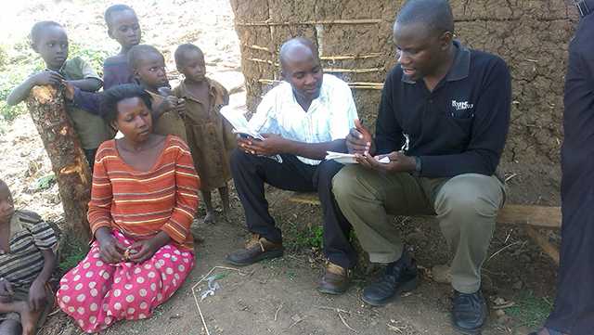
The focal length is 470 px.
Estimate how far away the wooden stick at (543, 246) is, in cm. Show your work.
Edge pixels: (525, 225), (558, 259)
Real span ≈ 26.8 cm
Span in pixels = √((558 − 525)² + (259 − 225)²) = 47 px
Depth = focal length × real span / span in pixels = 470 × 26.8 / 47 = 268.0 cm
